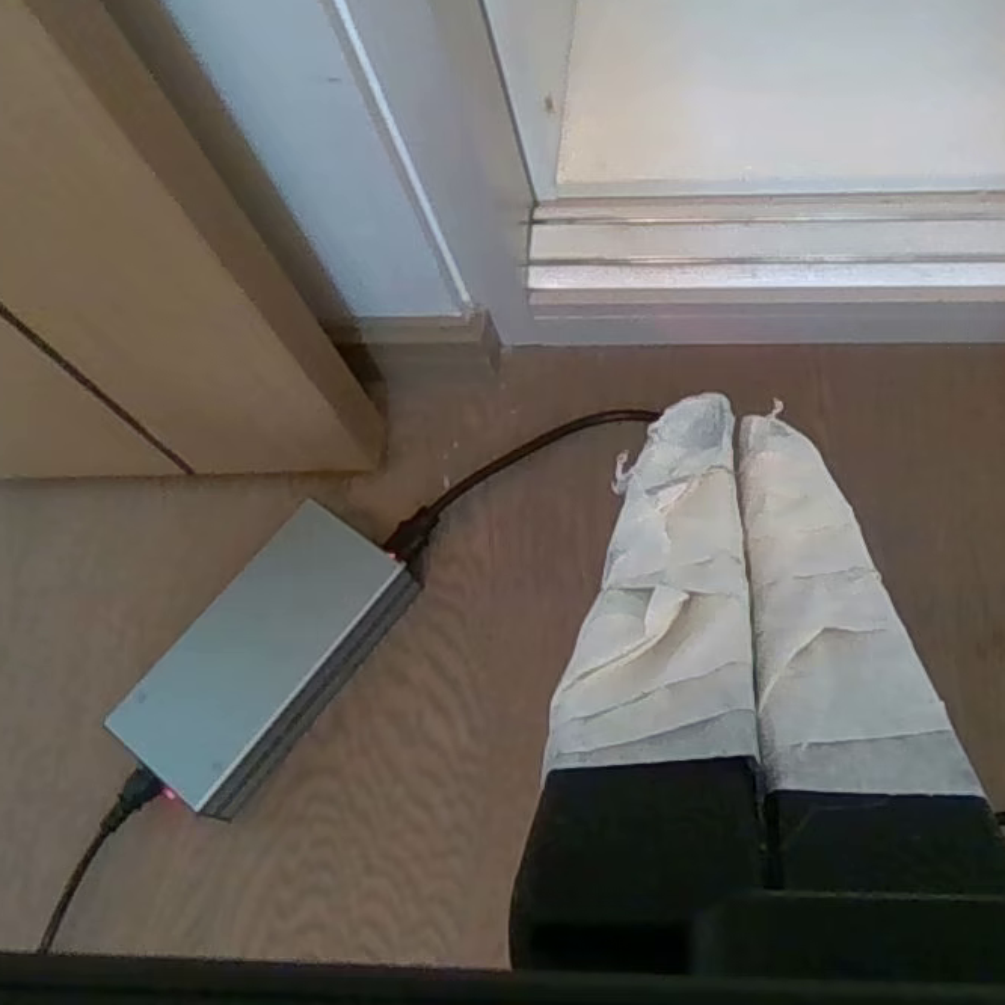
The actual length of the grey box is close to 20.4 cm.
The grey box is approximately 10.8 cm in width.
The camera's distance to the grey box comes out to 66.0 cm.
